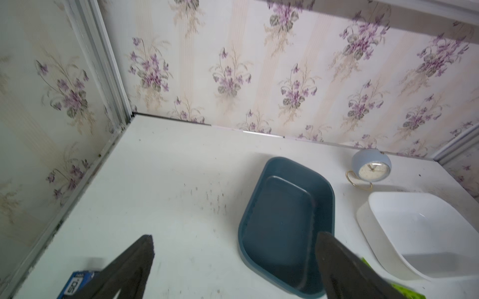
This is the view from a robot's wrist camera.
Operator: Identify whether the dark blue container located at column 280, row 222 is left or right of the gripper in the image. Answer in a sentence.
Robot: The side of the gripper that the dark blue container located at column 280, row 222 is on is the right.
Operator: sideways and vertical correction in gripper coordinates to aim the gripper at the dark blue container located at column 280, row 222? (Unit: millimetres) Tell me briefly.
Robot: It's 100 mm to the right and 219 mm down.
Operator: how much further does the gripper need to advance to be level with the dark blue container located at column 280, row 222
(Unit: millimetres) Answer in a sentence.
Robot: Depth-wise, along the approach, the dark blue container located at column 280, row 222 lies in front of the fingers by 201 mm.
